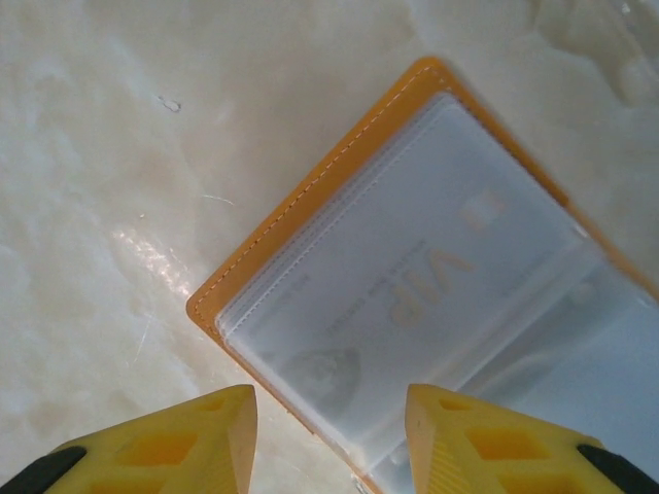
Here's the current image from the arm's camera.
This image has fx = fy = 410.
> Distance of the point at (520,411) from camera < 0.3 m?
yep
> What's the distance from my viewpoint to the point at (216,319)? Round it. Tell me briefly.
From the viewpoint of this photo, the point at (216,319) is 0.12 m away.
> How far away from the viewer does the point at (614,413) sit? Round it. Tell me briefly.
The camera is separated from the point at (614,413) by 0.11 m.
> Could you estimate how far the point at (411,138) is from the camera? Round it. Tell me briefly.
The depth of the point at (411,138) is 0.11 m.
> The point at (262,140) is how far from the camera? Round it. Tell me briefly.
The distance from the camera to the point at (262,140) is 0.12 m.
> Can you tell how far the point at (347,297) is from the camera? Round it. Tell me briefly.
The z-distance from the camera to the point at (347,297) is 0.12 m.
> how far between the point at (290,285) and the point at (262,140)
Round it. Tell me briefly.
The Euclidean distance from the point at (290,285) to the point at (262,140) measures 0.05 m.
